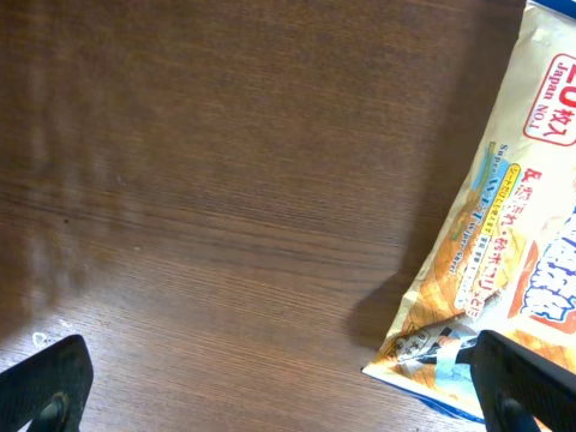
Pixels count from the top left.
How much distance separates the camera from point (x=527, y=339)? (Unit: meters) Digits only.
0.207
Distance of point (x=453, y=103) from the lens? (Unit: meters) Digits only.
0.217
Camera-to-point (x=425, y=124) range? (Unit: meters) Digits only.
0.220
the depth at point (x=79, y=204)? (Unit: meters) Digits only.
0.253
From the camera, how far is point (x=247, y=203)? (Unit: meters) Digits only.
0.241
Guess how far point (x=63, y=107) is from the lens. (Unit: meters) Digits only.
0.241
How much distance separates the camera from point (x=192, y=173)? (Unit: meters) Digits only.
0.241
